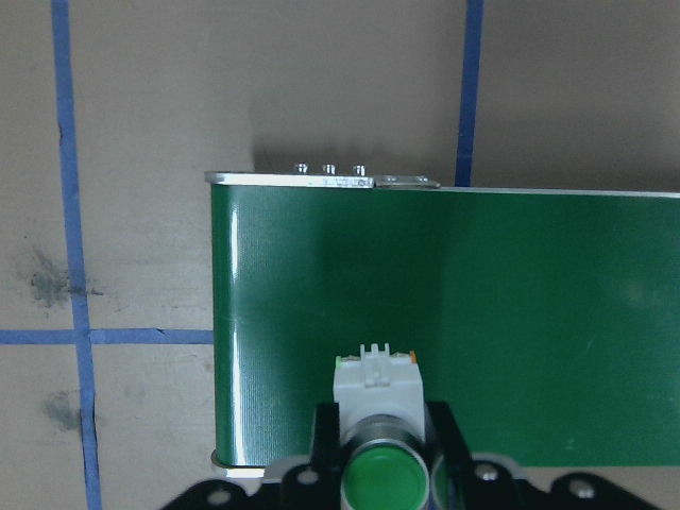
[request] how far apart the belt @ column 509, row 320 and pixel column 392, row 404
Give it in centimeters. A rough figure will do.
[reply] 12 cm or so.
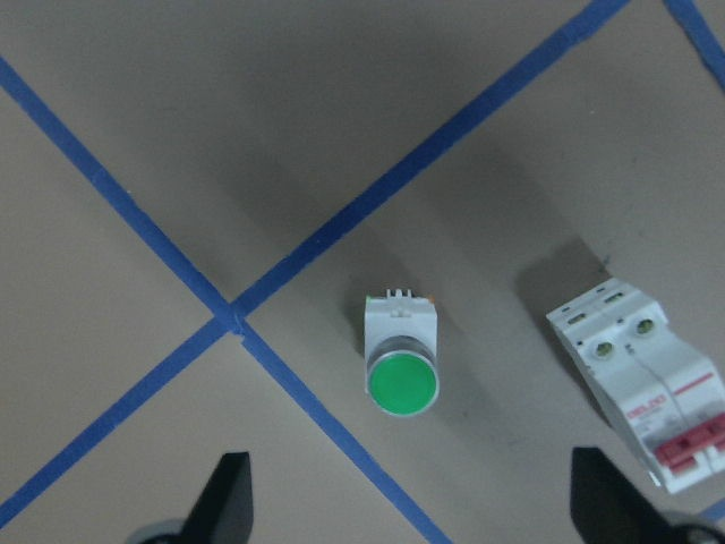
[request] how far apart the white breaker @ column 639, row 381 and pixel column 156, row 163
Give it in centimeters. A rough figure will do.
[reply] 22 cm or so.
